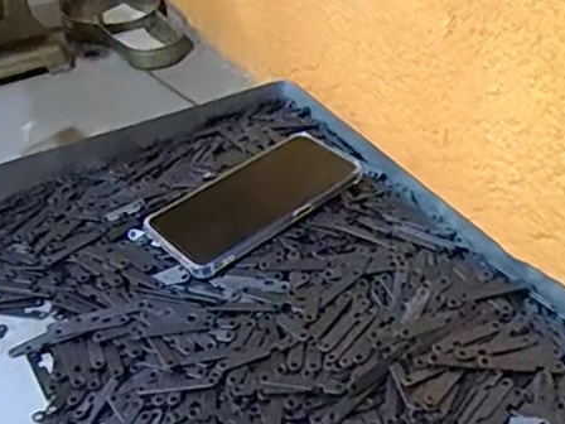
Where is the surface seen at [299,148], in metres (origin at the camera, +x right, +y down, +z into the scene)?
(0.014, -0.053, 0.624)

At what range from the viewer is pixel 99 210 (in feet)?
2.006

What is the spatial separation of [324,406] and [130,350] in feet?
0.450

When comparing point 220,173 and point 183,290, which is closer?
point 183,290

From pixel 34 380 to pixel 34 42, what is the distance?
7.889ft

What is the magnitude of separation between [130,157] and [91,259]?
0.452 feet

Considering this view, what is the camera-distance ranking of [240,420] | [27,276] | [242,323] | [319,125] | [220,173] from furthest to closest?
[319,125]
[220,173]
[27,276]
[242,323]
[240,420]

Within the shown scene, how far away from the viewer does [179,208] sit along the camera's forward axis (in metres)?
0.585

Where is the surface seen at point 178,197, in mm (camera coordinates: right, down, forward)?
(-84, -12, 601)

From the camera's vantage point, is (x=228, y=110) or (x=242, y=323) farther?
(x=228, y=110)

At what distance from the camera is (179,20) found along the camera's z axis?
283.1cm

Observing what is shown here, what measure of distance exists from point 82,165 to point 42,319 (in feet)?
0.568

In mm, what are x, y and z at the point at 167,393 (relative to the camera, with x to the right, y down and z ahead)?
(-71, 111, 458)

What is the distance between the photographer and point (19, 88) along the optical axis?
259.4 cm

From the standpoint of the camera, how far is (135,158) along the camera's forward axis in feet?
2.194

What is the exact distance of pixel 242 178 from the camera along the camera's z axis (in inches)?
23.95

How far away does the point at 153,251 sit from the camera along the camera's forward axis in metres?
0.560

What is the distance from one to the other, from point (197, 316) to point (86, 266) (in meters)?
0.109

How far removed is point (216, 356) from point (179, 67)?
93.87 inches

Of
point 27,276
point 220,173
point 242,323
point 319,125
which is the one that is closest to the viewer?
point 242,323

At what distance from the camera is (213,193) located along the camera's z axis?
59.7 cm

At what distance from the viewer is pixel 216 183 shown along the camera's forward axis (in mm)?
601

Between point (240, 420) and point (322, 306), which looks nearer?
point (240, 420)
